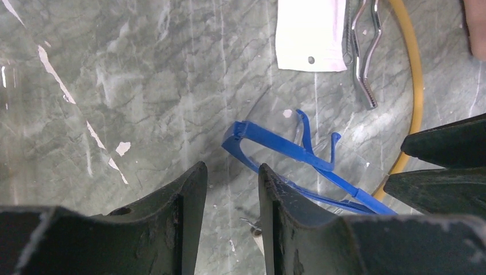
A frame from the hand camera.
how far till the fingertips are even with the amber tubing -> 11.5 cm
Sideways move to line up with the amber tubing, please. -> right: 16.6 cm
